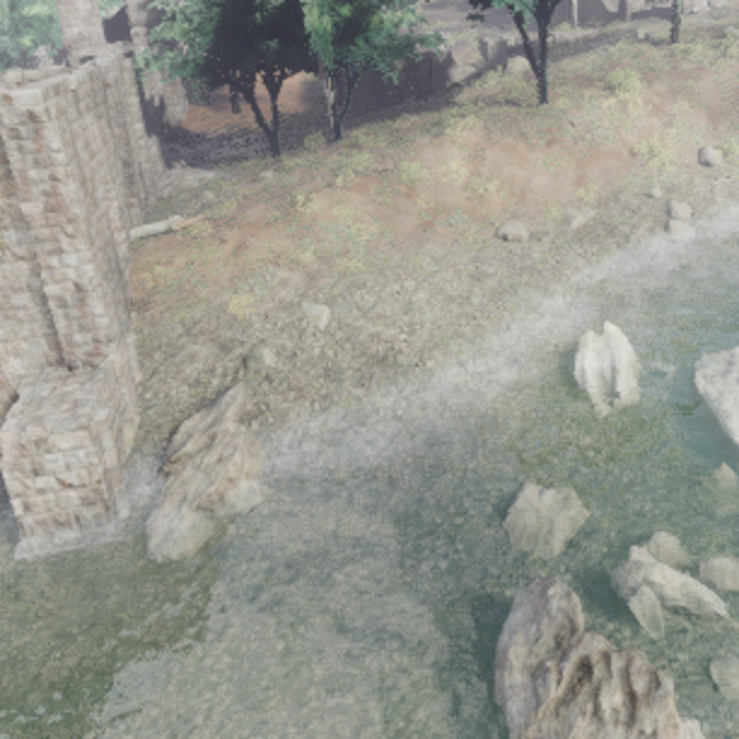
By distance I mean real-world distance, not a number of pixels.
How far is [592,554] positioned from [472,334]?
8.90 m

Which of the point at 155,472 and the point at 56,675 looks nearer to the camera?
the point at 56,675

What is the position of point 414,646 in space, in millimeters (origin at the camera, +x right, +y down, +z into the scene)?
(922, 5176, 15475)

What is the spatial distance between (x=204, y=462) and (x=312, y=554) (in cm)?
367

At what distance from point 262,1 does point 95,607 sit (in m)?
24.3

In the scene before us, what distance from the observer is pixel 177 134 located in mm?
45836

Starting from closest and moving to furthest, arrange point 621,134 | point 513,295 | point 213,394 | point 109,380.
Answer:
point 109,380 → point 213,394 → point 513,295 → point 621,134

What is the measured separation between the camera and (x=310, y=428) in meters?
21.2

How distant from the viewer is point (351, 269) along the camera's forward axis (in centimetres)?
2588

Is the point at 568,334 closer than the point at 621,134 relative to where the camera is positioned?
Yes

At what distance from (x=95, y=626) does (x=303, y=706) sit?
17.3 feet

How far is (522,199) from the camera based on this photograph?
30.3 m

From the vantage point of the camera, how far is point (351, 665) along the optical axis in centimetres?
1545

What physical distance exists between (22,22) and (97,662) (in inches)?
2005

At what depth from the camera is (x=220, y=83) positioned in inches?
1370

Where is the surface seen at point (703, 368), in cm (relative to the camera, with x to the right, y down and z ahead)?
(918, -11, 2066)

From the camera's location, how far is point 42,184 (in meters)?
19.0

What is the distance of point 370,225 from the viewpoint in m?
27.9

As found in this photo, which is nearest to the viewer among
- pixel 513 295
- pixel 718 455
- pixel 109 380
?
pixel 718 455

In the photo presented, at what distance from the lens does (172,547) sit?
18.6 meters

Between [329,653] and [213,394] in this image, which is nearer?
[329,653]

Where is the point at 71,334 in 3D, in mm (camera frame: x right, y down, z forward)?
(-7658, -1045, 20637)

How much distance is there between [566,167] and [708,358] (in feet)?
42.4
